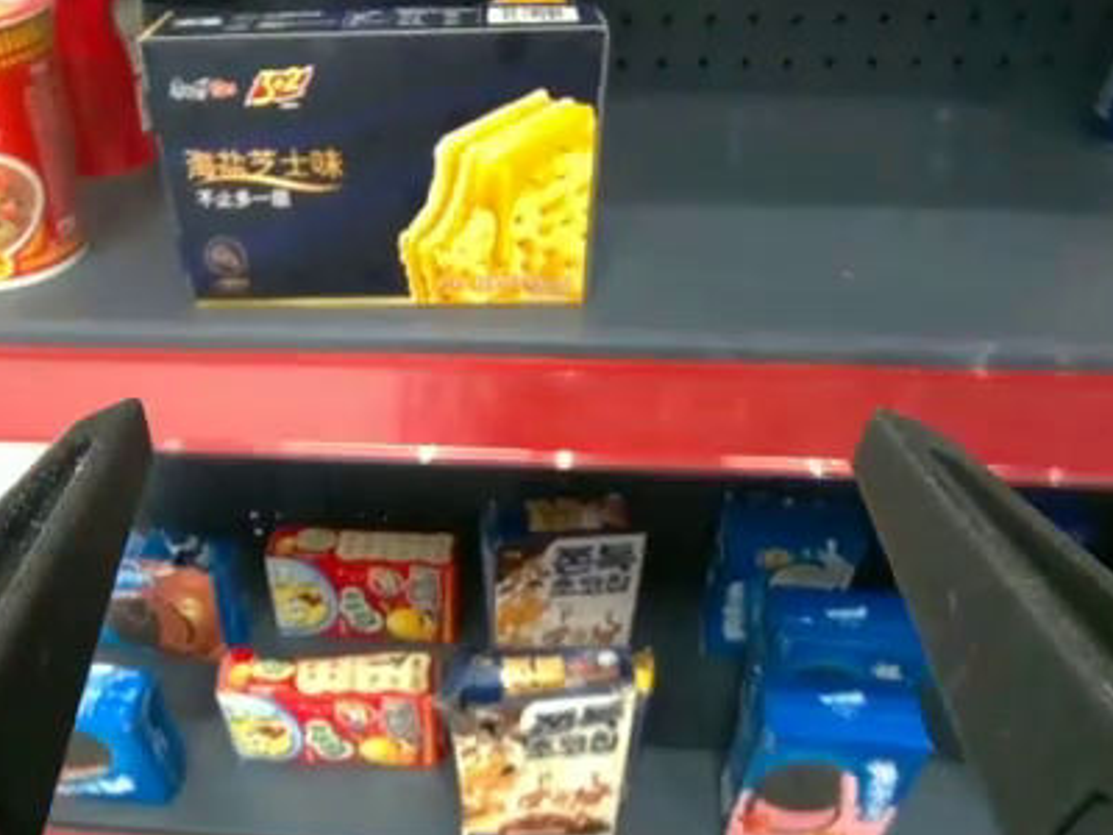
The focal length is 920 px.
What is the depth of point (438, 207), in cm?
33.9
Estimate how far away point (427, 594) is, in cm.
71.0
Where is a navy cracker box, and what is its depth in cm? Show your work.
Position in the image: (379, 132)
Edges: (163, 158), (597, 153)
Size in pixels = sqrt((597 - 163)**2 + (158 - 153)**2) = 434 px
True size ~ 15.8 cm
Distance = focal length * true size / size in pixels = 920 * 15.8 / 434 = 33.5 cm
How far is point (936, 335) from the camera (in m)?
0.341
